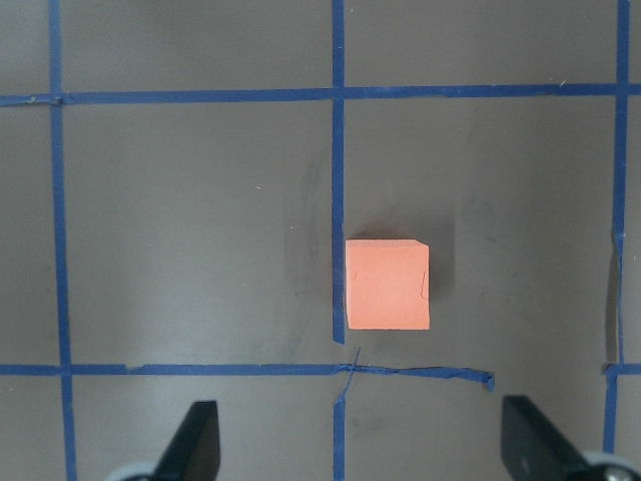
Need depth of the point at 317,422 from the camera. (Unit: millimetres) 419 mm
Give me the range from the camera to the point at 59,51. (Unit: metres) 0.399 m
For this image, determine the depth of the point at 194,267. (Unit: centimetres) 41.1 cm
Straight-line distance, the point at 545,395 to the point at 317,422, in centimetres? 20.4 cm
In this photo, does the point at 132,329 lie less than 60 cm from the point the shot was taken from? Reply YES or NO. YES
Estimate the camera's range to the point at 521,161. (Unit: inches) 15.6 in
